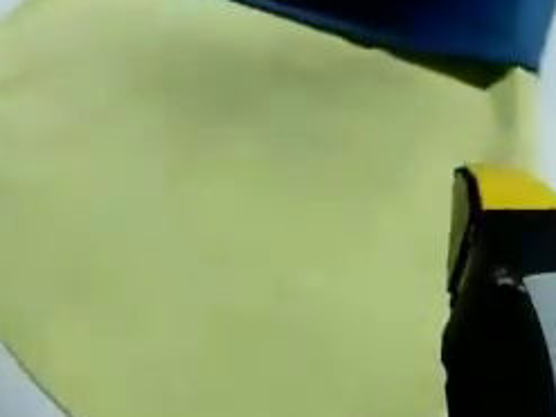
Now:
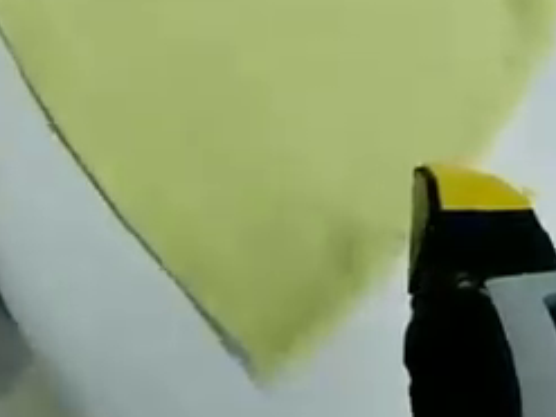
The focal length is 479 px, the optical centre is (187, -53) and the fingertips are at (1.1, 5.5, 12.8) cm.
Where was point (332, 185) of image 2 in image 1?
[345, 395]
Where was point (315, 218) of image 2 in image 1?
out of view
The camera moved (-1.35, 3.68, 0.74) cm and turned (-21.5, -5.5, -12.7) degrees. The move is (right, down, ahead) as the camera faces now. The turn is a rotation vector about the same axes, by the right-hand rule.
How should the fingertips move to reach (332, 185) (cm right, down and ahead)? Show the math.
Same point in image 1: (345, 395)
Lens distortion: too large to triangulate
Depth ≈ 14.4 cm
Right of the camera ≈ 4.9 cm
Down from the camera ≈ 8.1 cm
From the fingertips = (right, down, depth) − fingertips = (4.9, 8.1, 14.4) − (1.1, 5.5, 12.8) = (3.8, 2.6, 1.6) cm
Would the fingertips close on that exact spot? no
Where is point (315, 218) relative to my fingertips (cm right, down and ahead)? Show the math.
Same point in image 1: out of view, so can't triangulate
Depth ≈ 13.7 cm
Right of the camera ≈ 4.2 cm
Down from the camera ≈ 9.0 cm
From the fingertips = (right, down, depth) − fingertips = (4.2, 9.0, 13.7) − (1.1, 5.5, 12.8) = (3.1, 3.5, 0.9) cm
Would the fingertips close on that exact spot? no
